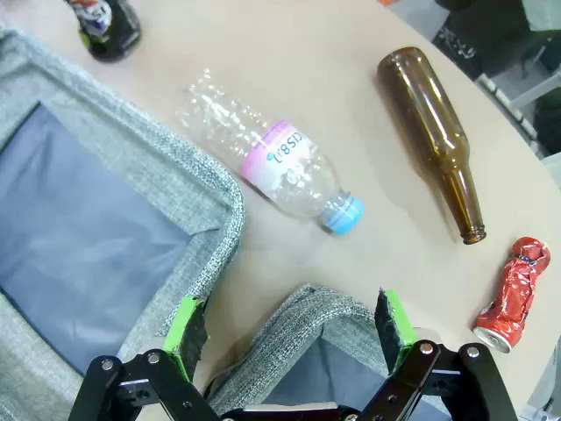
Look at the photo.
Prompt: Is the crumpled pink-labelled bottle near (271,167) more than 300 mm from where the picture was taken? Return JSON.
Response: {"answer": false}

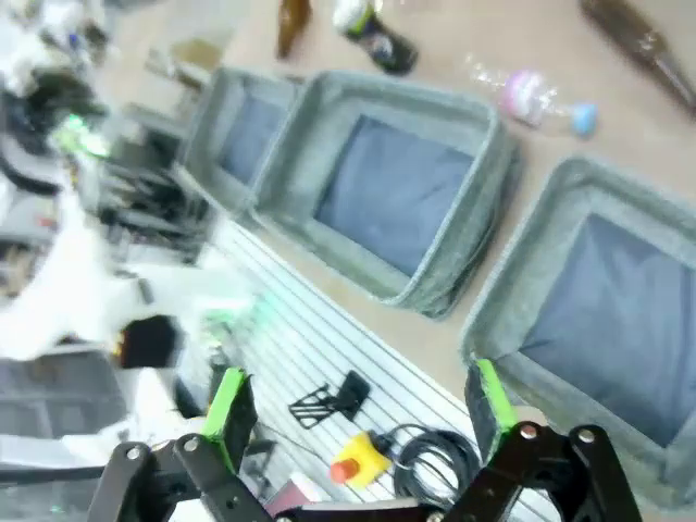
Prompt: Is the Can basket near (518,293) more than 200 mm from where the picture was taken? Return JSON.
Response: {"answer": true}

